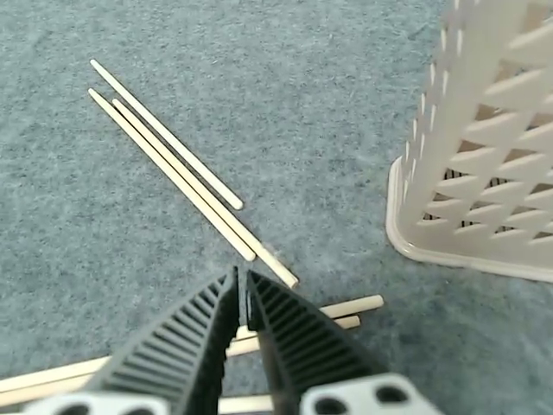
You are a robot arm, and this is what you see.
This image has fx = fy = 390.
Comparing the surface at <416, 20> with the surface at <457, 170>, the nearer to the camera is the surface at <457, 170>.
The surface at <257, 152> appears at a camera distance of 234 millimetres.
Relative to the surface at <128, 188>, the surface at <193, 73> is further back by 57 millimetres.
